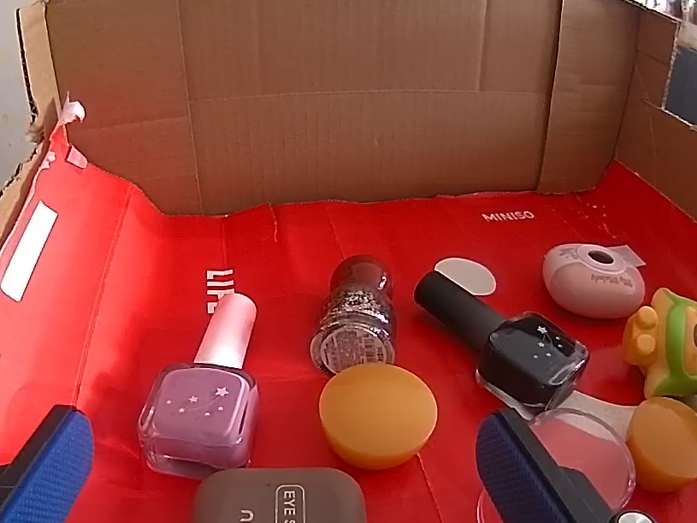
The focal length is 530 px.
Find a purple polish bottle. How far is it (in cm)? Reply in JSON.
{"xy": [206, 406], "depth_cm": 16.1}
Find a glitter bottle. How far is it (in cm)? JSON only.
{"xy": [355, 317], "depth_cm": 18.5}
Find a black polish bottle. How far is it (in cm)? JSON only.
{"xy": [507, 347], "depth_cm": 17.6}
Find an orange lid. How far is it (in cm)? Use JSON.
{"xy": [378, 416], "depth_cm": 15.6}
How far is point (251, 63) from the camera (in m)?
0.254
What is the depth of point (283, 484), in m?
0.137
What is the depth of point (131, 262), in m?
0.238
